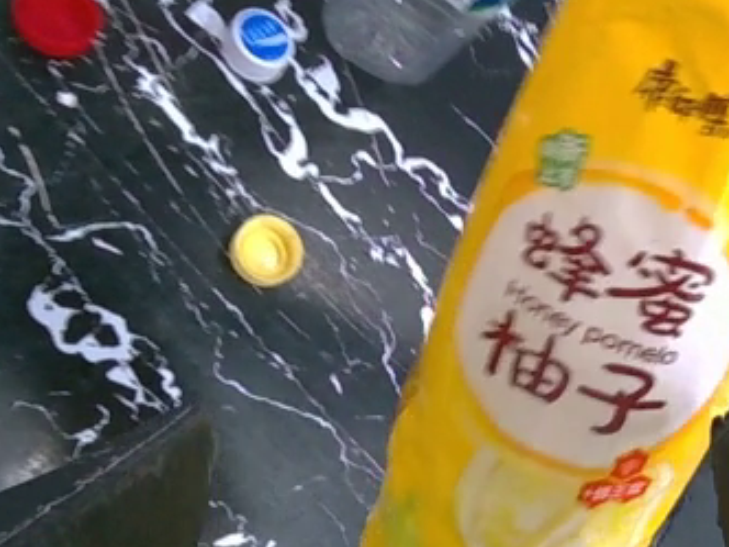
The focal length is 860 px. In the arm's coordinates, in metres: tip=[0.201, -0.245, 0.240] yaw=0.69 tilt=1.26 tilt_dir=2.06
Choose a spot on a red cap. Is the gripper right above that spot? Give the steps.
Red cap: at (55, 14)
Spot straight below the gripper: (139, 525)
Offset right in the picture ≈ -0.064 m
Offset up in the picture ≈ 0.202 m
Picture right, in the arm's axes = (cos(yaw), sin(yaw)) = (cos(0.69), sin(0.69)) = (0.771, 0.637)
Picture up, in the arm's axes = (-sin(yaw), cos(yaw)) = (-0.637, 0.771)
Move = offset right * picture right + offset up * picture up = -0.064 * (0.771, 0.637) + 0.202 * (-0.637, 0.771) = (-0.178, 0.115) m
New position = tip + move = (0.201, -0.245) + (-0.178, 0.115) = (0.023, -0.130) m
Distance to move = sqrt((-0.178)^2 + 0.115^2) = 0.212 m
Lined up (within 0.02 m)? 0.212 >= 0.02, so no
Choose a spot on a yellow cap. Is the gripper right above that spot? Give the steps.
Yellow cap: at (266, 249)
Spot straight below the gripper: (139, 525)
Offset right in the picture ≈ 0.037 m
Offset up in the picture ≈ 0.124 m
Picture right, in the arm's axes = (cos(yaw), sin(yaw)) = (cos(0.69), sin(0.69)) = (0.771, 0.637)
Picture up, in the arm's axes = (-sin(yaw), cos(yaw)) = (-0.637, 0.771)
Move = offset right * picture right + offset up * picture up = 0.037 * (0.771, 0.637) + 0.124 * (-0.637, 0.771) = (-0.050, 0.119) m
New position = tip + move = (0.201, -0.245) + (-0.050, 0.119) = (0.151, -0.126) m
Distance to move = sqrt((-0.050)^2 + 0.119^2) = 0.129 m
Lined up (within 0.02 m)? 0.129 >= 0.02, so no
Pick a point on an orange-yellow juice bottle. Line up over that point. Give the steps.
Orange-yellow juice bottle: at (626, 260)
Spot straight below the gripper: (139, 525)
Offset right in the picture ≈ 0.012 m
Offset up in the picture ≈ 0.024 m
Picture right, in the arm's axes = (cos(yaw), sin(yaw)) = (cos(0.69), sin(0.69)) = (0.771, 0.637)
Picture up, in the arm's axes = (-sin(yaw), cos(yaw)) = (-0.637, 0.771)
Move = offset right * picture right + offset up * picture up = 0.012 * (0.771, 0.637) + 0.024 * (-0.637, 0.771) = (-0.006, 0.026) m
New position = tip + move = (0.201, -0.245) + (-0.006, 0.026) = (0.195, -0.219) m
Distance to move = sqrt((-0.006)^2 + 0.026^2) = 0.027 m
Already lined up (within 0.02 m)? 0.027 >= 0.02, so no
